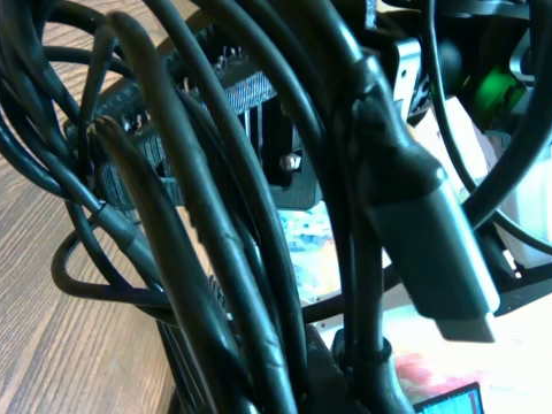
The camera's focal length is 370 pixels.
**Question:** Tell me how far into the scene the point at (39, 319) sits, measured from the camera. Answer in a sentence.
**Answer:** Relative to the camera, the point at (39, 319) sits at a depth of 33.1cm.

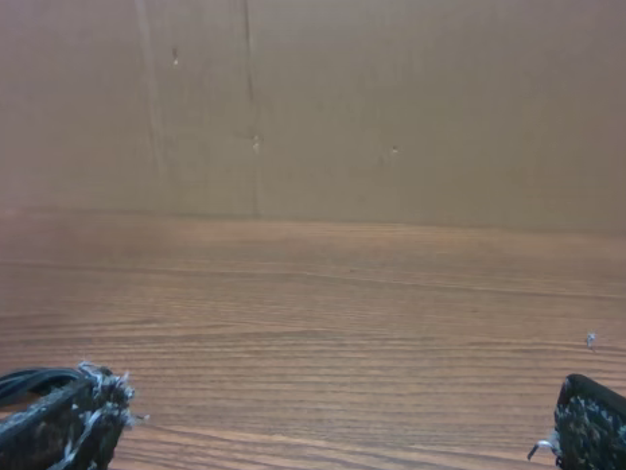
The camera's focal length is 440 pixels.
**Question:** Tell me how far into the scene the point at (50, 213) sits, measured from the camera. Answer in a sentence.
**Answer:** Relative to the camera, the point at (50, 213) sits at a depth of 69.8cm.

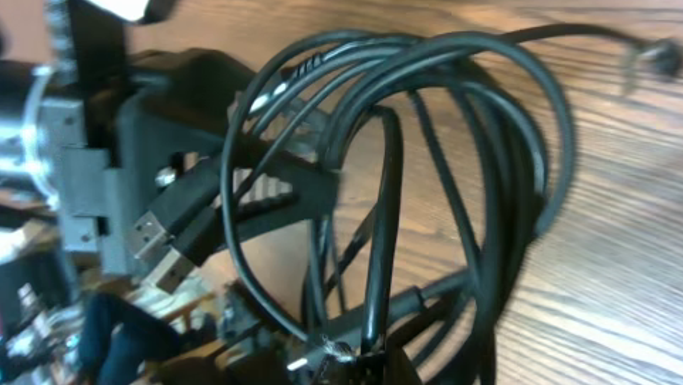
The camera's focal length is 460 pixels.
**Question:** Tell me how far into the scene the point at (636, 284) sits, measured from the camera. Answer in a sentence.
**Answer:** Relative to the camera, the point at (636, 284) sits at a depth of 24.7cm.

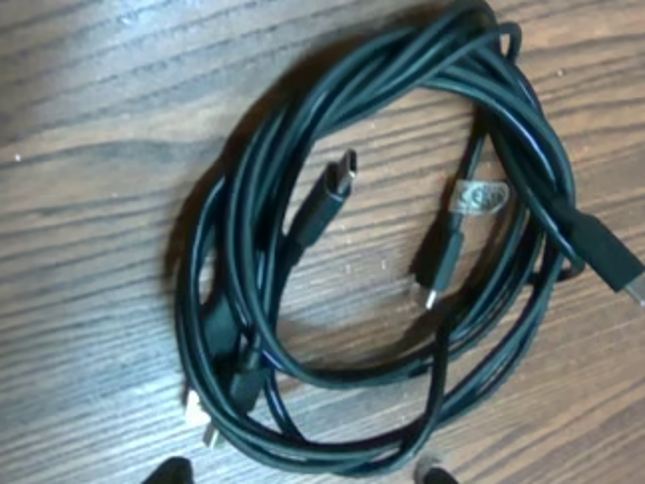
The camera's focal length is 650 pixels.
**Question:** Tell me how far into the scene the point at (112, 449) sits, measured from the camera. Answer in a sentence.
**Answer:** Relative to the camera, the point at (112, 449) sits at a depth of 20.6cm.

